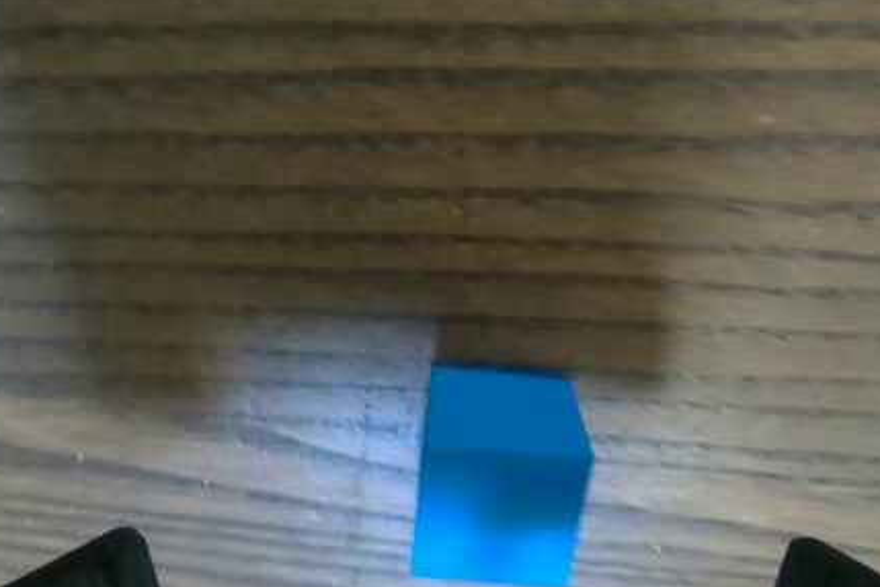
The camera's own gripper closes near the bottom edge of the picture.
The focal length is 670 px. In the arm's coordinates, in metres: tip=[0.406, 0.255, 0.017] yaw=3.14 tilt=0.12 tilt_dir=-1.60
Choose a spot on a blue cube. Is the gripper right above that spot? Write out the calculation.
Blue cube: pixel (501, 477)
Spot straight below the gripper: (463, 546)
Error right in the picture ≈ 0.005 m
Error up in the picture ≈ 0.013 m
Picture right, in the arm's axes = (cos(yaw), sin(yaw)) = (cos(3.14), sin(3.14)) = (-1.000, 0.002)
Picture up, in the arm's axes = (-sin(yaw), cos(yaw)) = (-0.002, -1.000)
Move = error right × picture right + error up × picture up = 0.005 × (-1.000, 0.002) + 0.013 × (-0.002, -1.000) = (-0.005, -0.013) m
New position = tip + move = (0.406, 0.255) + (-0.005, -0.013) = (0.401, 0.242) m
Length of the move = √((-0.005)² + (-0.013)²) = 0.014 m
Lined up (within 0.02 m)? 0.014 < 0.02, so yes
